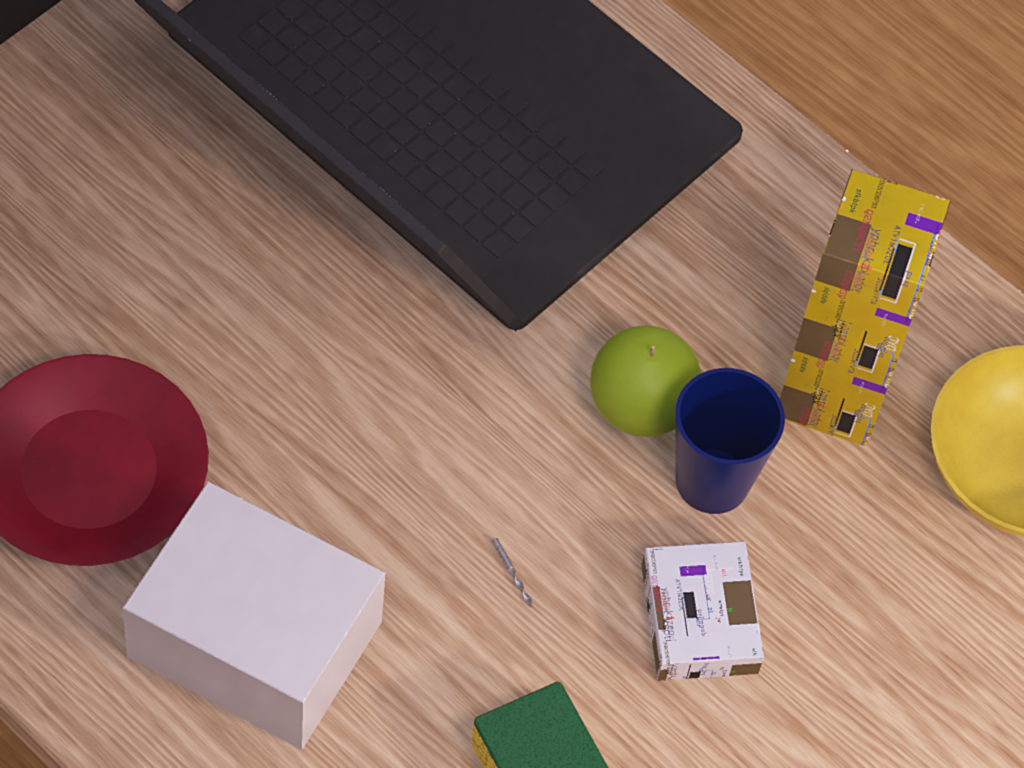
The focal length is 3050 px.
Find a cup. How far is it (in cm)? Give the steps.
Position in the image: (726, 432)
Endpoints: (675, 441), (778, 441)
Size in the image = 778 - 675 = 103 px
Actual size ≈ 7.0 cm
Depth = focal length * actual size / size in the image = 3050 * 7.0 / 103 = 207.3 cm
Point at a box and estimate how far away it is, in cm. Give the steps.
Position in the image: (861, 305)
Endpoints: (812, 292), (909, 323)
Size in the image = sqrt((909 - 812)^2 + (323 - 292)^2) = 102 px
Actual size ≈ 6.5 cm
Depth = focal length * actual size / size in the image = 3050 * 6.5 / 102 = 194.4 cm
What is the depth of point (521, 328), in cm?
212.6
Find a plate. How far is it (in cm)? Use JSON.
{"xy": [96, 459], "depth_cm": 205.1}
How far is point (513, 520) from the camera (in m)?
2.054
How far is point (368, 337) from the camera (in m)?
2.117
